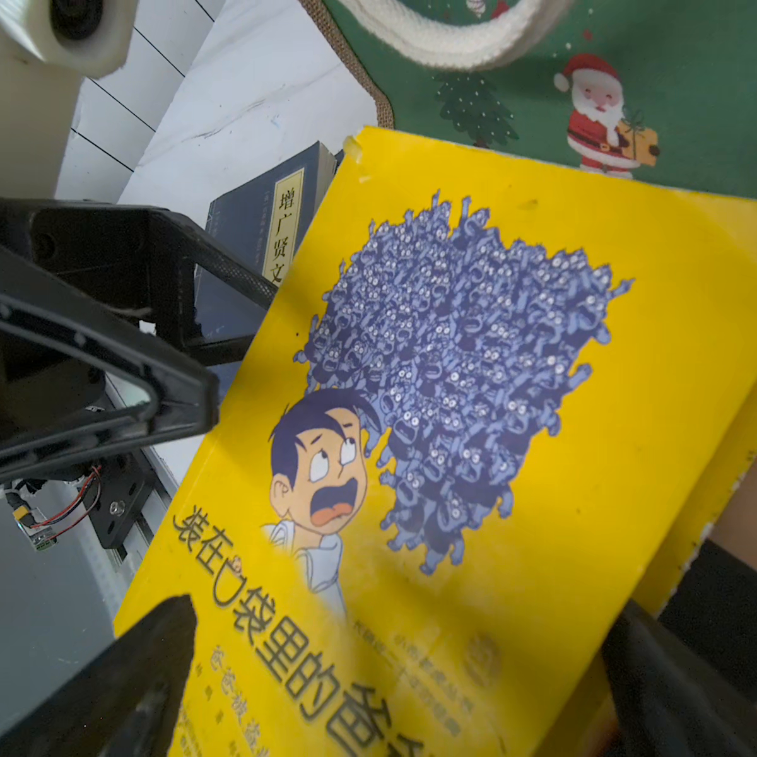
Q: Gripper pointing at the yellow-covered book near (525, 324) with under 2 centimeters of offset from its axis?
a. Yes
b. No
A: b
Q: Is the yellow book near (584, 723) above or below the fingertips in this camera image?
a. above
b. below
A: b
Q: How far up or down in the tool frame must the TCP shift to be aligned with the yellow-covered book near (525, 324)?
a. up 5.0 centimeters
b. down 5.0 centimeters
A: a
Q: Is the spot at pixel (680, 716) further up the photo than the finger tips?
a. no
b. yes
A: a
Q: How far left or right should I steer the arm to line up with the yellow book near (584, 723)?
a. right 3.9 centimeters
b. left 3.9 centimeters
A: a
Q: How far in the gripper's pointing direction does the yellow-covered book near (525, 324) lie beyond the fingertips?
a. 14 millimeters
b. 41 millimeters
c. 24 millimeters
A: b
